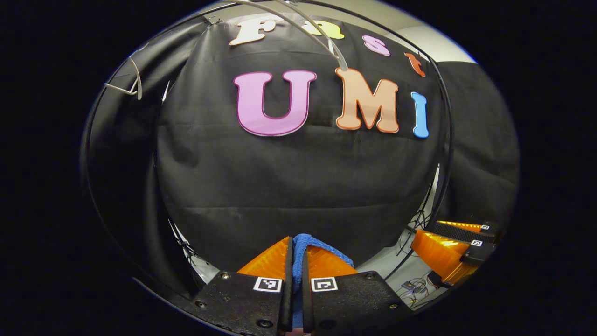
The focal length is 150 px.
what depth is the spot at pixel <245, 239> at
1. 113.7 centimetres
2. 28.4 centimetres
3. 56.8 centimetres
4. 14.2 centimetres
3. 56.8 centimetres
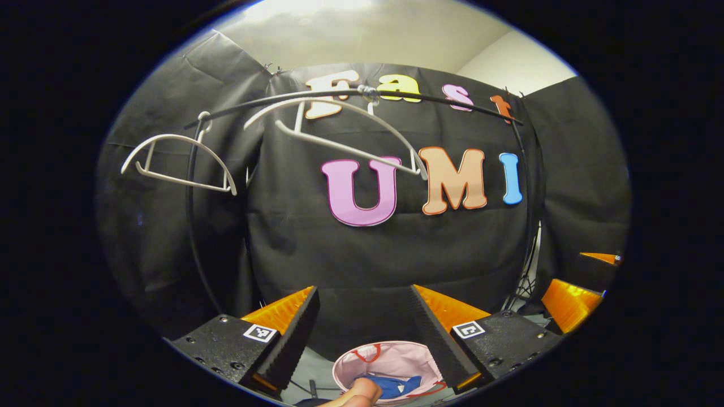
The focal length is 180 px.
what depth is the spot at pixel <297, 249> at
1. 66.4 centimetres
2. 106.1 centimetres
1. 66.4 centimetres
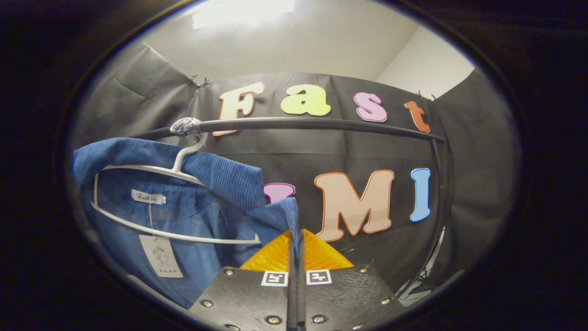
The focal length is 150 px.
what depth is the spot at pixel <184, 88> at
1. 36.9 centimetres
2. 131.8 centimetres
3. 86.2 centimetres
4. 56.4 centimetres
4. 56.4 centimetres
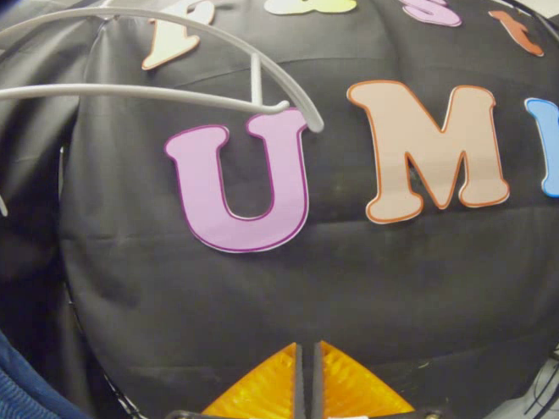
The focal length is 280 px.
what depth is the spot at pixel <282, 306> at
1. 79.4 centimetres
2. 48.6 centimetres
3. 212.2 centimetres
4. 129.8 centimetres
2. 48.6 centimetres
